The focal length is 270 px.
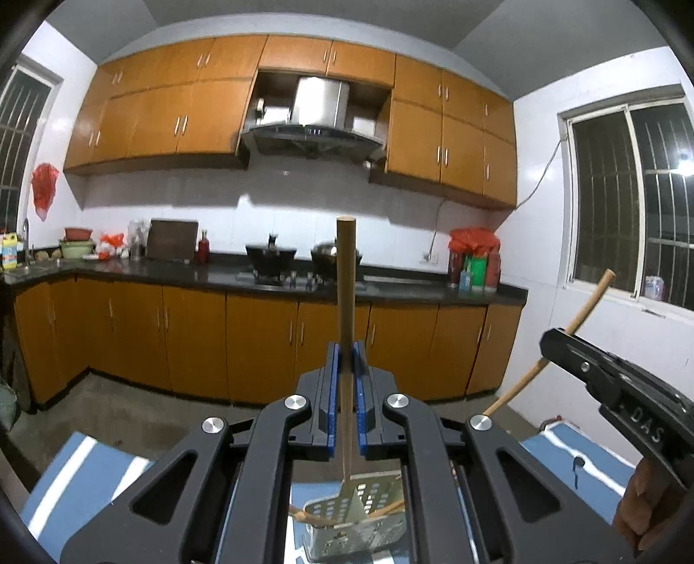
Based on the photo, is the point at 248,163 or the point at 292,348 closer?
the point at 292,348

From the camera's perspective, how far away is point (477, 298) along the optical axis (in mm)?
1600

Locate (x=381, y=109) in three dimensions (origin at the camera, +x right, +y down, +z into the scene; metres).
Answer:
(0.262, -1.292, 1.697)

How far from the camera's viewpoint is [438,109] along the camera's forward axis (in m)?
1.523

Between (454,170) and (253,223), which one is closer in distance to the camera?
(454,170)

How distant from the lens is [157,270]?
1318mm

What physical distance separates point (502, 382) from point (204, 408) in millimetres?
2135

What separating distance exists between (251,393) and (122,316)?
36.35 inches

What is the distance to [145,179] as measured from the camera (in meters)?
1.562

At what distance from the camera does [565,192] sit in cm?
127.6

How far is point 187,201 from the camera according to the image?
1.667 m

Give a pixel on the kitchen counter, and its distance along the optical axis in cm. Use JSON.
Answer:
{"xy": [217, 276], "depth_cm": 138.4}

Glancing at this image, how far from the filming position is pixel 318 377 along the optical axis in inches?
3.50

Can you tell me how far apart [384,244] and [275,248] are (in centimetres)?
87.8

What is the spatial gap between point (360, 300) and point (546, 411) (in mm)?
1478

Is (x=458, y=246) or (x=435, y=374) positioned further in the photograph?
(x=458, y=246)

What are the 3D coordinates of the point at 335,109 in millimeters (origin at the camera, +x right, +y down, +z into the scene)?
(-66, -1111, 1470)

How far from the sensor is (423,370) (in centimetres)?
156.8
